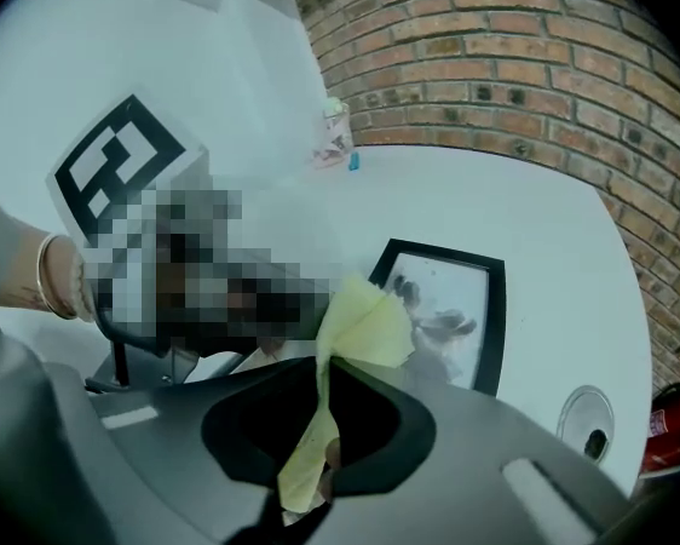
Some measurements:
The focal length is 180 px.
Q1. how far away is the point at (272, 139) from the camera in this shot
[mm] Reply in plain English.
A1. The point at (272, 139) has a depth from the camera of 483 mm.

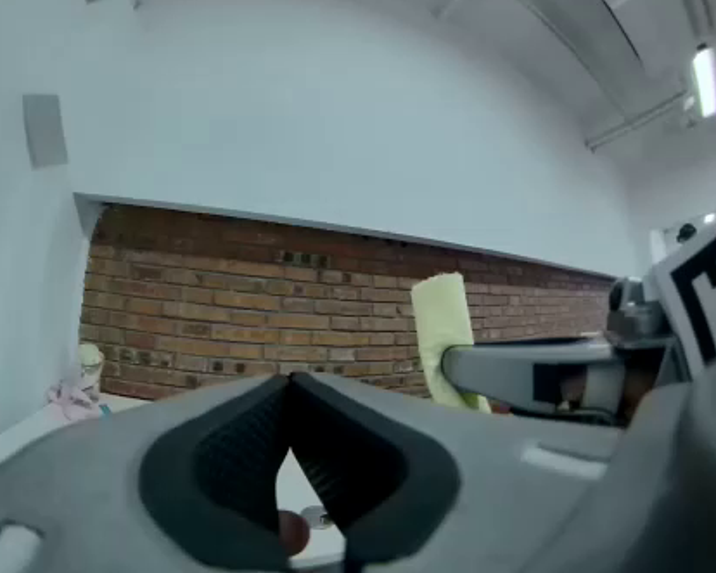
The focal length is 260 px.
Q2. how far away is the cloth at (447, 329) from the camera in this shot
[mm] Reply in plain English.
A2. The cloth at (447, 329) has a depth from the camera of 190 mm.

